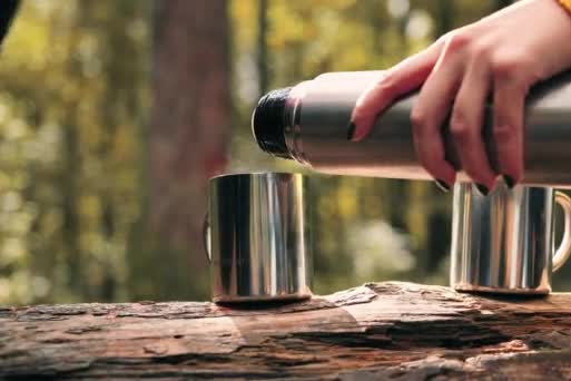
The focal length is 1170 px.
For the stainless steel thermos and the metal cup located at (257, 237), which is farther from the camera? the metal cup
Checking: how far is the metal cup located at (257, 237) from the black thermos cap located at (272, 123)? 13.4 cm
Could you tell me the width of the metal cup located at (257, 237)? 7.4 cm
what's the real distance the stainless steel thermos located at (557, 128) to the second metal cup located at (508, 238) 25.6 cm
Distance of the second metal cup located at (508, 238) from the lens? 88.7 cm
